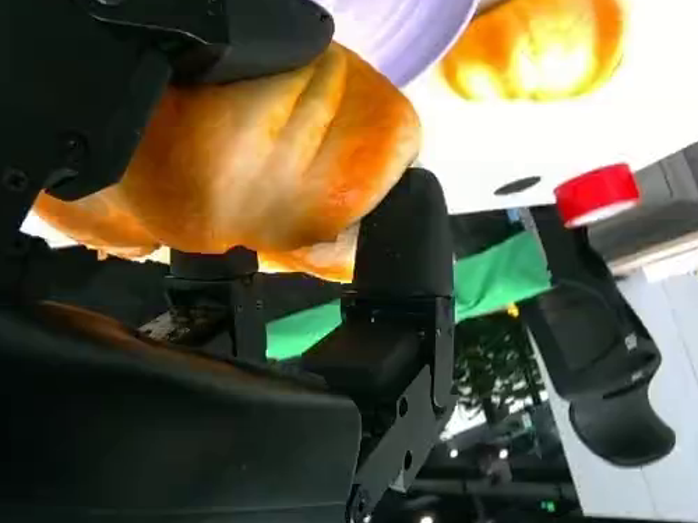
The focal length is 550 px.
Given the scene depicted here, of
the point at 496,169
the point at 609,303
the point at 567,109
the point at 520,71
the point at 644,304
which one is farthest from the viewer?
the point at 644,304

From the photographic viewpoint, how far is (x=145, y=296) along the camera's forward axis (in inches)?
30.22

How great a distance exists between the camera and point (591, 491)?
7.309 feet

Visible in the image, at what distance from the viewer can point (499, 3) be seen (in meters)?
0.261

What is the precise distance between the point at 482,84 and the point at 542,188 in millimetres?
419

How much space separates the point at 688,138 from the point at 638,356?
31.85 inches

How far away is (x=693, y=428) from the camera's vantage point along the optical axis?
6.058 feet

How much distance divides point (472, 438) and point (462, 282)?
4067 mm

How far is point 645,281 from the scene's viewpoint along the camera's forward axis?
1.923m

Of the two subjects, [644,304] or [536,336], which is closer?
[536,336]

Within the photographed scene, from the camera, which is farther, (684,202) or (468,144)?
(684,202)

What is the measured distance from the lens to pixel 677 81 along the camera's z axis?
1.378ft

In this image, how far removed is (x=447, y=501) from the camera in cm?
456.0

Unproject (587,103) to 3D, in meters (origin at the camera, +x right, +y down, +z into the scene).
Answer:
(0.185, -0.123, 0.419)

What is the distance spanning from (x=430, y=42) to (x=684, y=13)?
18.4cm

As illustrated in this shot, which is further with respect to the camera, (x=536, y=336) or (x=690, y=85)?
(x=536, y=336)

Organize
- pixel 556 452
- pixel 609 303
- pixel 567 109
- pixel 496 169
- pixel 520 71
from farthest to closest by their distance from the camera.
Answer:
pixel 556 452
pixel 609 303
pixel 496 169
pixel 567 109
pixel 520 71

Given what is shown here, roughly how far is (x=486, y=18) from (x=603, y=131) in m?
0.296

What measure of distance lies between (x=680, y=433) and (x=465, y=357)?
8.201 ft

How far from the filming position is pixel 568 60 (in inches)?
10.16

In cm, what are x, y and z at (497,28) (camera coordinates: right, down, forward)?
(7.1, -11.1, 25.7)

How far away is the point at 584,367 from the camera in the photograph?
1257 millimetres

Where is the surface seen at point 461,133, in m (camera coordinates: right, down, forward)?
(0.087, -0.099, 0.421)
